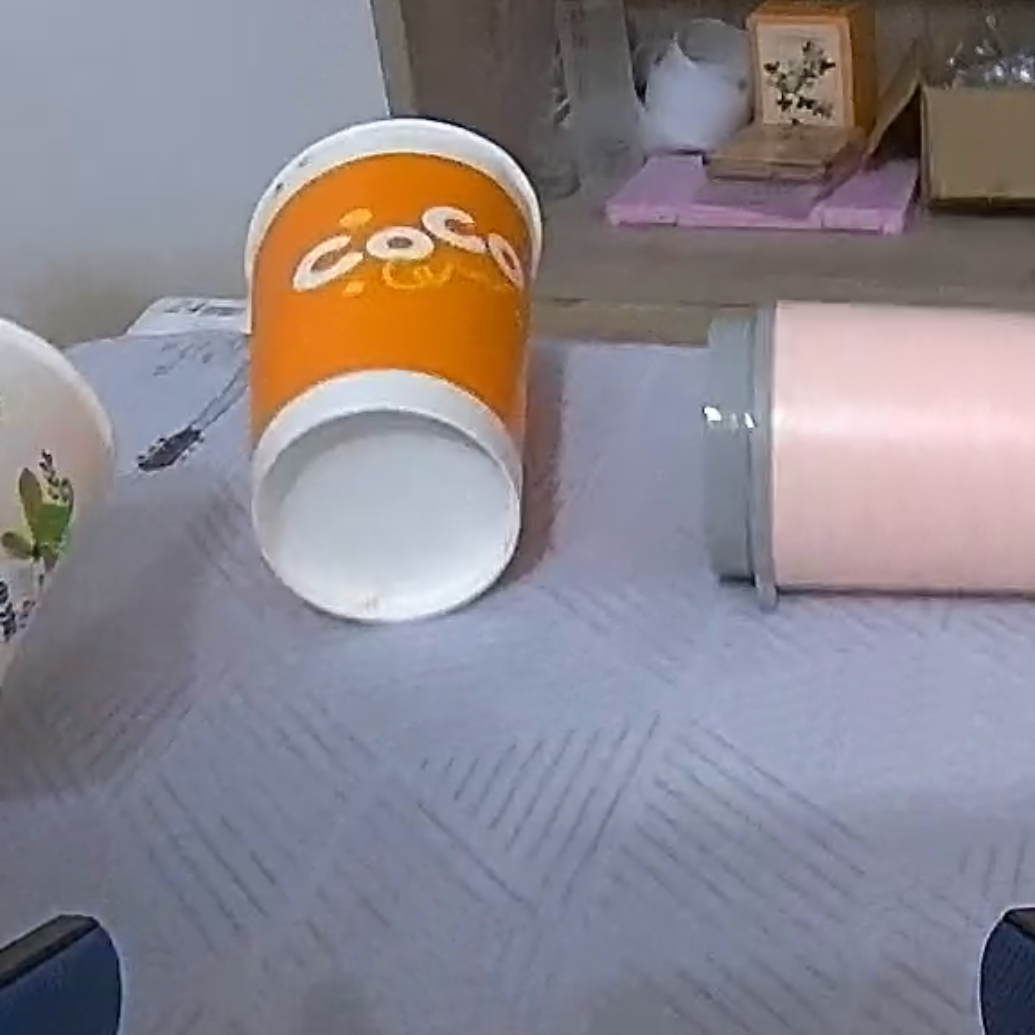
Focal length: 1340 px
In camera terms, the target is the pink tumbler at pixel (x=978, y=457): what left/right, up/down and forward/back move should the cardboard box at pixel (x=1023, y=142) make to get there? Give it in mm.

left by 179; down by 236; back by 421

Looking at the picture, would you say the cardboard box at pixel (x=1023, y=142) is left or right of the orange cup?

right

Does the orange cup have a width above 100 mm?

No.

With respect to the orange cup, where is the cardboard box at pixel (x=1023, y=142) in depth from the camera: farther or closer?

farther

To be placed on the orange cup, does the cardboard box at pixel (x=1023, y=142) have to go down or up in the frame?

down

